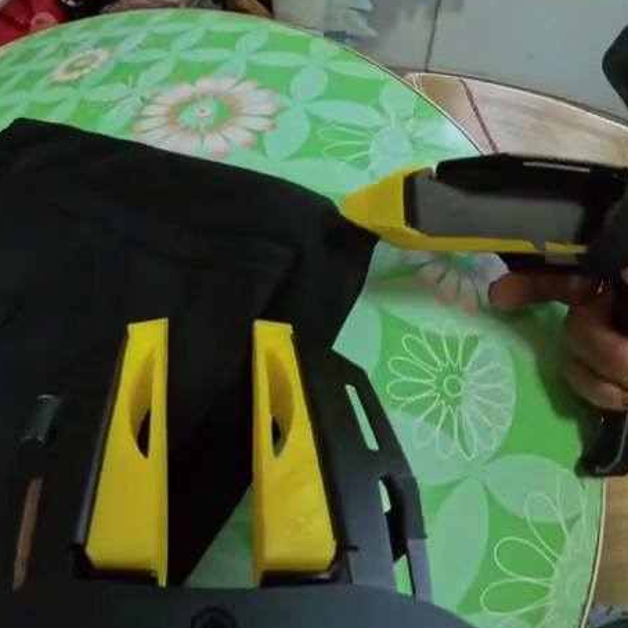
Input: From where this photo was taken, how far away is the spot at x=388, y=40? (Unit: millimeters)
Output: I'd say 1861 millimeters.
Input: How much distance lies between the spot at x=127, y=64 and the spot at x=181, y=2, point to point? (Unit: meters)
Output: 1.088 meters
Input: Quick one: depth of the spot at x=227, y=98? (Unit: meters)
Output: It's about 0.370 meters away.
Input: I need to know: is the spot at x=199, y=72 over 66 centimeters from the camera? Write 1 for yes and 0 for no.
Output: 0
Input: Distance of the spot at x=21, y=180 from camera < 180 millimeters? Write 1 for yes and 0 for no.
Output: 0
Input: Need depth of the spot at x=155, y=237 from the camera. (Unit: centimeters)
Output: Estimated at 26.2 centimeters.
